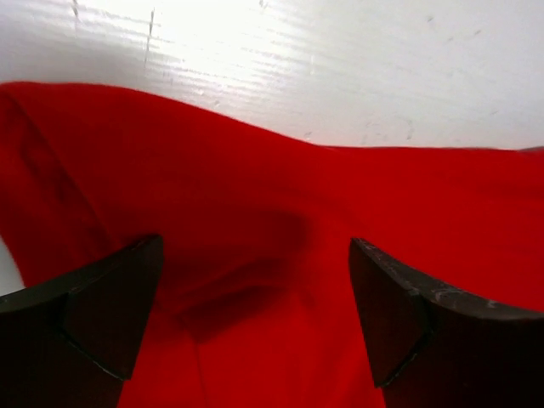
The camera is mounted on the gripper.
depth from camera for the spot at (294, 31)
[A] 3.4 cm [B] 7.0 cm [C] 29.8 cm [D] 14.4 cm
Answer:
D
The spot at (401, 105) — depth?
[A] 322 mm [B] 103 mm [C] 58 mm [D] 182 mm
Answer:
D
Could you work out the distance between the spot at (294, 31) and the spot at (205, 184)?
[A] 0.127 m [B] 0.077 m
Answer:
B
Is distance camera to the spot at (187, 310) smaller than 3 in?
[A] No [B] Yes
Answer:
A
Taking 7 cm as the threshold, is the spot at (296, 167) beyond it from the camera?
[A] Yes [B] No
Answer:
A
